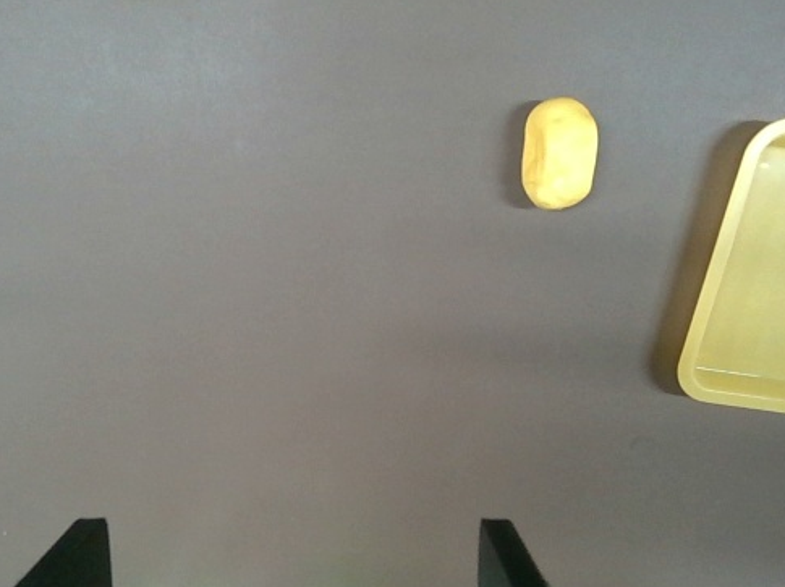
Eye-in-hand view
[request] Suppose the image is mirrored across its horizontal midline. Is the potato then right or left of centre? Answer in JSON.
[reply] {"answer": "right"}
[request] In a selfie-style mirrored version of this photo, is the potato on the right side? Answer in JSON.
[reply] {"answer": "no"}
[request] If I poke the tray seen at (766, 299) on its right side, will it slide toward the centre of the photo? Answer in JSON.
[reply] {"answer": "yes"}
